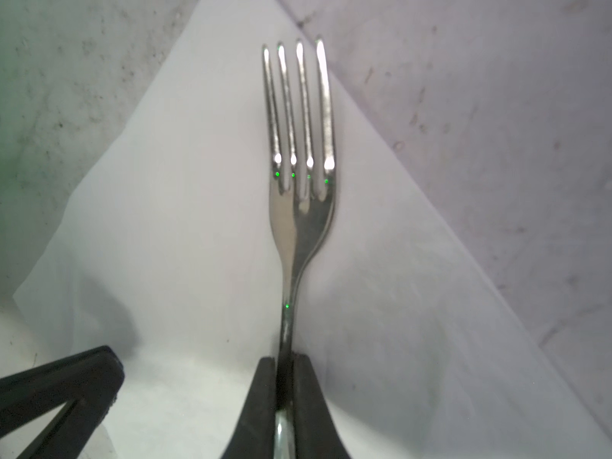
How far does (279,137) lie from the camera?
0.275 feet

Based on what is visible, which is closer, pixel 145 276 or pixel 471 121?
pixel 471 121

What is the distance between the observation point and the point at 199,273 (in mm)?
101

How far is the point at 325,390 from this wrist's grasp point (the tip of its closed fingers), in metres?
0.019

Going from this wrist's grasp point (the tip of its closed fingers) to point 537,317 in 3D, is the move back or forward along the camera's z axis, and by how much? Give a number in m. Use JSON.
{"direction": "back", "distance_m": 0.017}

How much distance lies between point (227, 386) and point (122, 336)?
0.191ft

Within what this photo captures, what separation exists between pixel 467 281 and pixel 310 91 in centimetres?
7.0

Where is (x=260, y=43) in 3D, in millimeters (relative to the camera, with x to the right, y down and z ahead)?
(-15, -55, 79)

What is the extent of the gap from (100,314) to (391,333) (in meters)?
0.134

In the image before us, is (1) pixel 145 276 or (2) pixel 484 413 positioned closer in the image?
(2) pixel 484 413

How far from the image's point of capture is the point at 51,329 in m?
0.134

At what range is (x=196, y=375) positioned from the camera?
112mm

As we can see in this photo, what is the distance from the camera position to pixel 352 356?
9.2cm

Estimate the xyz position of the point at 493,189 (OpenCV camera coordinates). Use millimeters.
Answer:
(50, -10, 74)

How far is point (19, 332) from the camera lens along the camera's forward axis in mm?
144

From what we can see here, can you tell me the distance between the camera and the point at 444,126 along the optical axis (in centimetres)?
7.4

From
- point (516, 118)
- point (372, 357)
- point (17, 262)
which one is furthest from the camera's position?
point (17, 262)

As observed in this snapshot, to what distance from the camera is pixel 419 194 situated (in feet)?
0.256

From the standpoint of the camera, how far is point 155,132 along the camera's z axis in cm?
9.4

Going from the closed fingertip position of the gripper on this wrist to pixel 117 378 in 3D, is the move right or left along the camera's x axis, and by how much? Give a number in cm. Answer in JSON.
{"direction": "left", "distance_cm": 6.9}

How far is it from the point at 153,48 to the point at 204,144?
39 mm

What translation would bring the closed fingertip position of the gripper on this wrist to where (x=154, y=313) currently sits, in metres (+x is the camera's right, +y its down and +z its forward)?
(-0.058, -0.013, 0.016)

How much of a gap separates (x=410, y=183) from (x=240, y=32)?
70 mm

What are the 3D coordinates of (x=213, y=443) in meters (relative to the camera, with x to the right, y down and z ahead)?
(-0.043, 0.093, 0.118)

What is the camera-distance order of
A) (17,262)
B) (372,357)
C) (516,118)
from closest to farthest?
(516,118) < (372,357) < (17,262)

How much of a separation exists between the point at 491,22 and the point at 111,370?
16.6 cm

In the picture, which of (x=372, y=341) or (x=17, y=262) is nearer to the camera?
(x=372, y=341)
